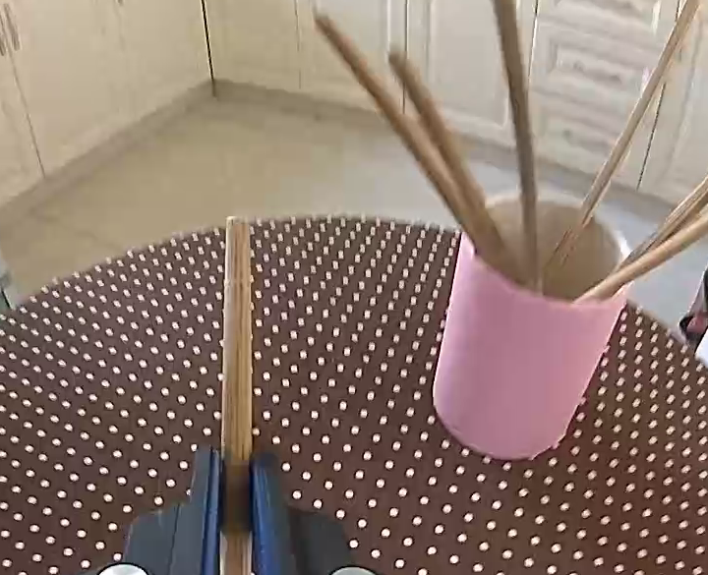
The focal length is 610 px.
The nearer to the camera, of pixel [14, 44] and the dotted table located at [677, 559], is the dotted table located at [677, 559].
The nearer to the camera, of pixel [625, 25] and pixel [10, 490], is pixel [10, 490].
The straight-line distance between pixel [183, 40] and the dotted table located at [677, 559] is two hundred thirteen centimetres.
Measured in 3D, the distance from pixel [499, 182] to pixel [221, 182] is eighty-three centimetres.
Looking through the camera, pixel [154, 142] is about one hundred ninety-three centimetres away.
